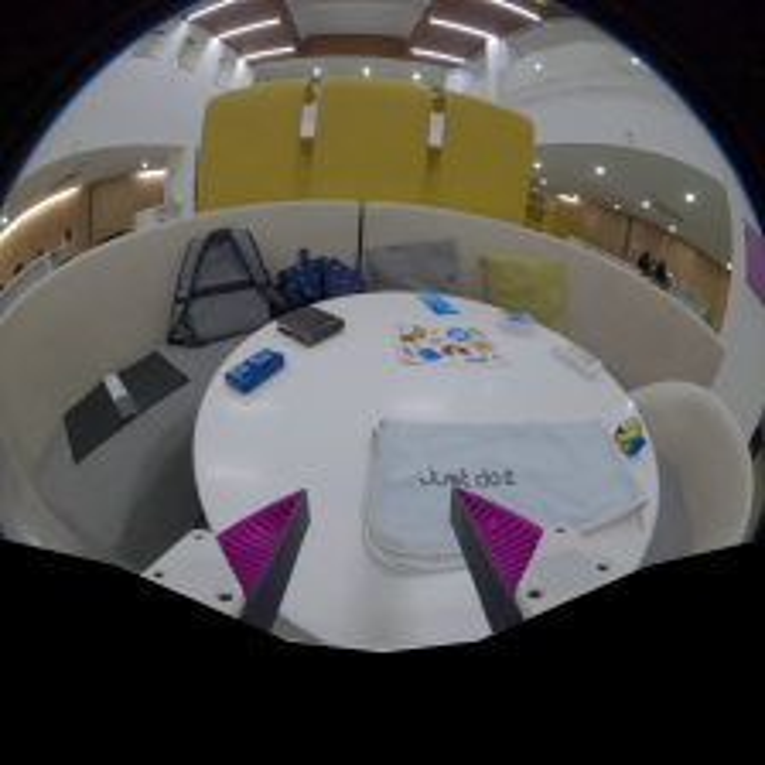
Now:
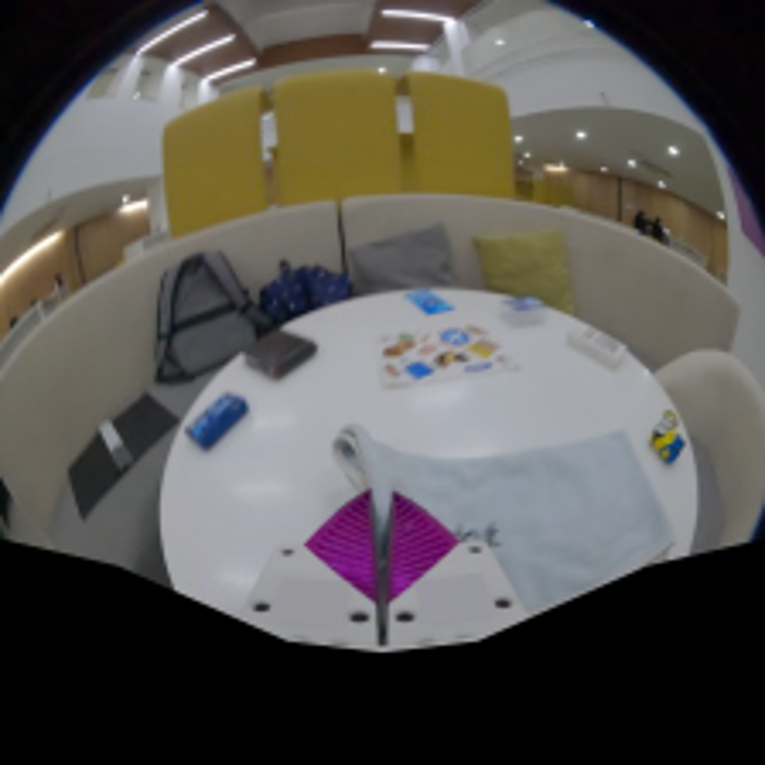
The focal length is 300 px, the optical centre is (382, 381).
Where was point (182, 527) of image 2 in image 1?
[219, 454]
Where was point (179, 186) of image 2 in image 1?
[214, 160]
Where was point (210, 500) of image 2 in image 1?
[248, 432]
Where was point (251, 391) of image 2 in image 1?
[287, 350]
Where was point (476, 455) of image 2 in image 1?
[472, 420]
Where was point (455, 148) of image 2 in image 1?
[477, 170]
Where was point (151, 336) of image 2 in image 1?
[169, 298]
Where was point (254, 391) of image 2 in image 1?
[289, 351]
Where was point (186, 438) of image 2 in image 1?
[223, 382]
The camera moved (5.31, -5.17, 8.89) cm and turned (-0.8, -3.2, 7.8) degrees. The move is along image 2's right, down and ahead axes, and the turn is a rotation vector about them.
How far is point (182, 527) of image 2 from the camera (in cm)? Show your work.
Match in image 1: (219, 454)
Lens distortion: too large to triangulate
Estimated depth ≈ 24.4 cm
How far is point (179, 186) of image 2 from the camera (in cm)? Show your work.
Match in image 1: (214, 160)
Lens distortion: too large to triangulate
Estimated depth ≈ 91.3 cm
